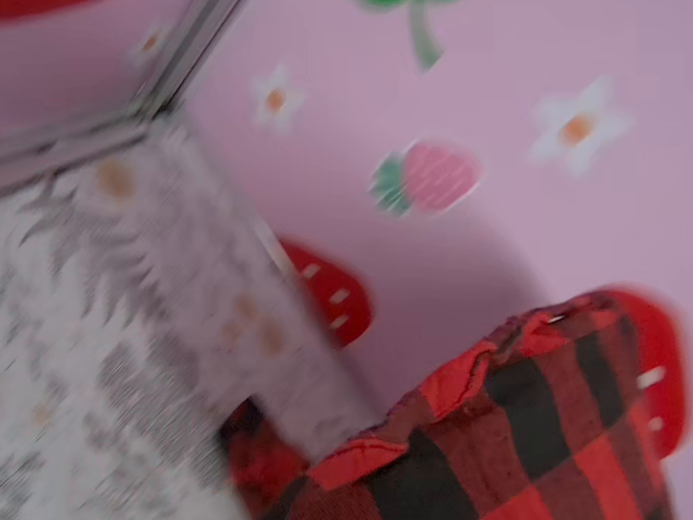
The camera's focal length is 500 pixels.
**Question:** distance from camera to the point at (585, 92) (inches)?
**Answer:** The depth is 16.6 in.

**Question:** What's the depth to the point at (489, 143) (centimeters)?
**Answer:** It's 45.2 cm away.

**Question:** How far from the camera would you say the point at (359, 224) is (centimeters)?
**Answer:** Depth: 50.3 cm.

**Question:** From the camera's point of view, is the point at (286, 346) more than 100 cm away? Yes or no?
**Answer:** No.

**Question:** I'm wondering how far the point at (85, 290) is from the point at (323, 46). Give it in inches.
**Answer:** It comes to 11.2 in.

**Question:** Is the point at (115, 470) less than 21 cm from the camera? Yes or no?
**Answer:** No.

